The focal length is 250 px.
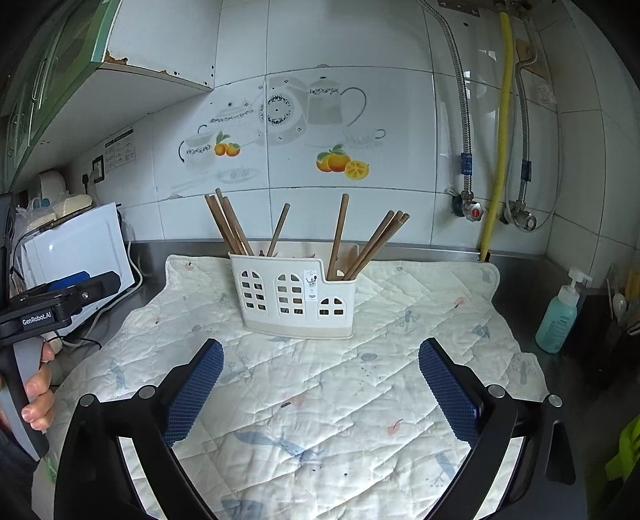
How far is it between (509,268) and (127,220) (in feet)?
3.372

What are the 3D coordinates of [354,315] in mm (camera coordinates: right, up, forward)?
(66, -80, 454)

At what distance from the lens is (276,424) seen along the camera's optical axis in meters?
0.246

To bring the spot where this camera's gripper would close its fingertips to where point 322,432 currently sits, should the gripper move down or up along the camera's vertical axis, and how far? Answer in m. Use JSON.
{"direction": "down", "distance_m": 0.145}

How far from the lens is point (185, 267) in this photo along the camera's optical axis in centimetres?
54.7

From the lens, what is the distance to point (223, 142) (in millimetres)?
446

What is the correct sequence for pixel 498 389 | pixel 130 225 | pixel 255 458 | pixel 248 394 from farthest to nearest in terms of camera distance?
pixel 130 225, pixel 248 394, pixel 255 458, pixel 498 389

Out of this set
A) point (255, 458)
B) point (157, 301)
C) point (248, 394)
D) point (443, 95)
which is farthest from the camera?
point (157, 301)

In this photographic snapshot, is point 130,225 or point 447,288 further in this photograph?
point 130,225

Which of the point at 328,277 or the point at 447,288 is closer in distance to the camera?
the point at 328,277

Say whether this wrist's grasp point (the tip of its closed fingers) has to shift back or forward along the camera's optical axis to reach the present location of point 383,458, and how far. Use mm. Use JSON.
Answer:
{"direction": "forward", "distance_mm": 69}

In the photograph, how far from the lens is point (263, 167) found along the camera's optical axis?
460 millimetres

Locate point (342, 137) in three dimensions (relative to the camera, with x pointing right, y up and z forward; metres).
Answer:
(0.044, 0.253, 0.411)

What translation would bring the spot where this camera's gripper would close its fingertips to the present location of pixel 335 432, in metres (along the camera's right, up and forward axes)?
(0.017, -0.144, 0.106)

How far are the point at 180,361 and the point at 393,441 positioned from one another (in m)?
0.328

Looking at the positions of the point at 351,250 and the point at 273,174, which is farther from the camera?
the point at 273,174

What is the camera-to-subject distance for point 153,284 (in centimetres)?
60.2

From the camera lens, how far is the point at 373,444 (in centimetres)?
21.6

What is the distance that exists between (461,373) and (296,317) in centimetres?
32.1

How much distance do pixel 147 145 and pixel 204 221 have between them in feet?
0.945

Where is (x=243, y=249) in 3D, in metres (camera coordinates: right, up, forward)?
(-0.113, 0.033, 0.356)

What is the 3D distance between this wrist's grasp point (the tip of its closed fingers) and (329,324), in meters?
0.259

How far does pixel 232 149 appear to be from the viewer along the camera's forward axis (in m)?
0.452

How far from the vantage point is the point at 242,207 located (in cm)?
50.5

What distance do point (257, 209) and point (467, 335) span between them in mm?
484

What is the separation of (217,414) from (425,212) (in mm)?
486

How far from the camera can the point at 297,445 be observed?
0.221m
